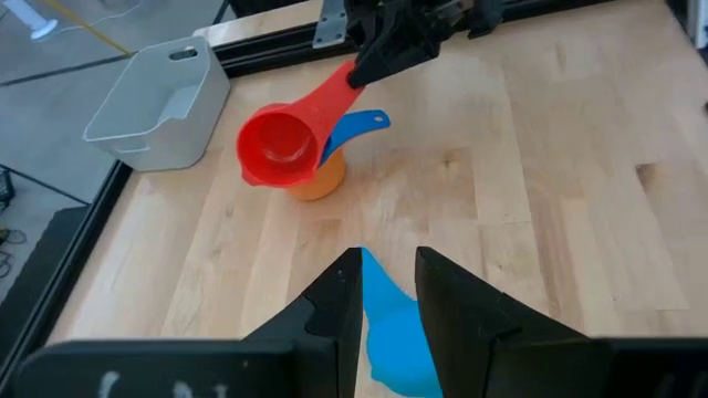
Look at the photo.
> How far is the surface at (219, 158) away from the surface at (688, 186) in metres? A rough figure will do.
0.51m
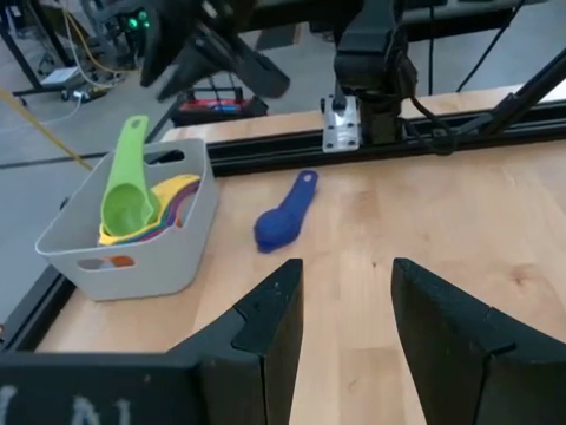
> How far is the surface at (229, 346) away from the surface at (109, 266) in metres? A rough figure will do.
0.35m
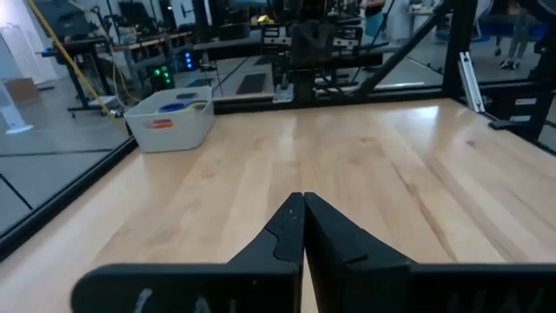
> How far is the surface at (88, 243) away from the surface at (460, 269) in metres? A rough figure will do.
0.40m
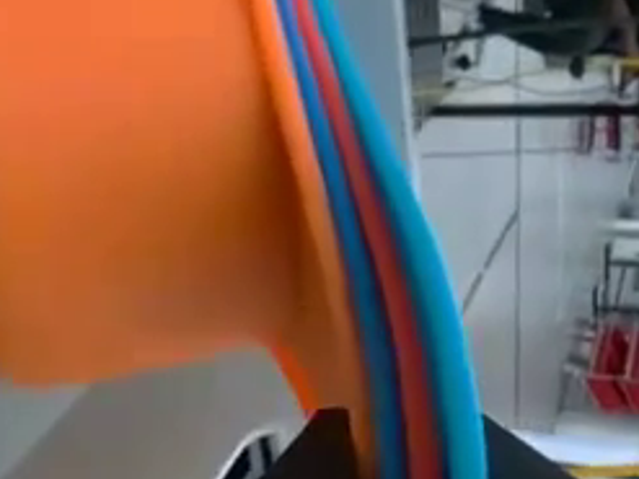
> How far is the surface at (172, 198) away from the surface at (347, 16) in metres? A rough figure will do.
0.09m
